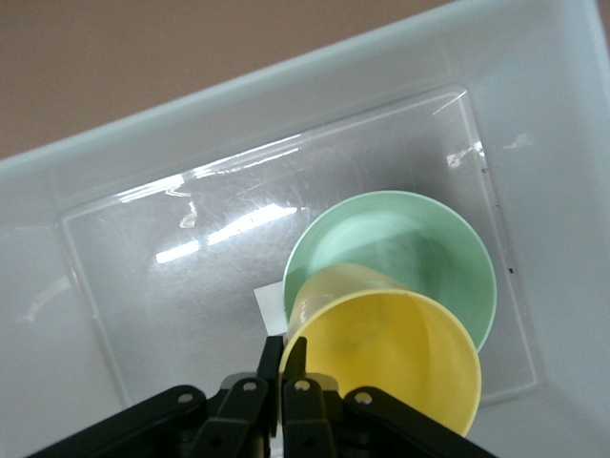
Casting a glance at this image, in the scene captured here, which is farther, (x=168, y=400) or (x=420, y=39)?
(x=420, y=39)

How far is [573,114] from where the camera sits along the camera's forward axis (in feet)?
0.542

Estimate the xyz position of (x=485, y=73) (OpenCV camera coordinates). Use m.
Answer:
(0.106, -0.095, 0.219)

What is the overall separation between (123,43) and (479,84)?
0.800 ft

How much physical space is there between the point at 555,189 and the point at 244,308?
207 millimetres

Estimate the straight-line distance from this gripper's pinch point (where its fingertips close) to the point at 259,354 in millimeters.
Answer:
112

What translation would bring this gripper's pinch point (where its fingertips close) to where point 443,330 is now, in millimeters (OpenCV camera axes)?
(73, -17, 6)

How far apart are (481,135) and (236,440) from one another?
0.239 m

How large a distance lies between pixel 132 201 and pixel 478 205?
245 mm

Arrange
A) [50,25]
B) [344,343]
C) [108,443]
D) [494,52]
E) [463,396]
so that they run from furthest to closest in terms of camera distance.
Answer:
[50,25], [344,343], [494,52], [463,396], [108,443]

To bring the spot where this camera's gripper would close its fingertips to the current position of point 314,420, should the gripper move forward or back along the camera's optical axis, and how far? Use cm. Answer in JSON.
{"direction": "back", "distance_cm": 7.0}

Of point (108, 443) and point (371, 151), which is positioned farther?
point (371, 151)

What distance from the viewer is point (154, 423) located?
0.098m

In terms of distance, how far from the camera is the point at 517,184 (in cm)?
22.6

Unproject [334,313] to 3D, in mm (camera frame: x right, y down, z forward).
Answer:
(17, 52, 242)

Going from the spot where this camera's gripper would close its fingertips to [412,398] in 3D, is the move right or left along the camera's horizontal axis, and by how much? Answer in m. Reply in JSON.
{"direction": "right", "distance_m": 0.062}

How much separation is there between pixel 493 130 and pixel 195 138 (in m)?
0.184

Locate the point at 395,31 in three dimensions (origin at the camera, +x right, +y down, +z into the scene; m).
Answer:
(0.035, -0.080, 0.146)

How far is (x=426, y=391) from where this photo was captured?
0.180 meters

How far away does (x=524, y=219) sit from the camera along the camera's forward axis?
231mm

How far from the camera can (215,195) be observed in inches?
10.35

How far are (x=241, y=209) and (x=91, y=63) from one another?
0.490 ft

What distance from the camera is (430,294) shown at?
0.256 metres

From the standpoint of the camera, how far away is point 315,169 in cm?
25.7

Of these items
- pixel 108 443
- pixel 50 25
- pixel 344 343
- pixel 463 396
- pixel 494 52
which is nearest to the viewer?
pixel 108 443

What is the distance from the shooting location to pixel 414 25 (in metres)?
0.147
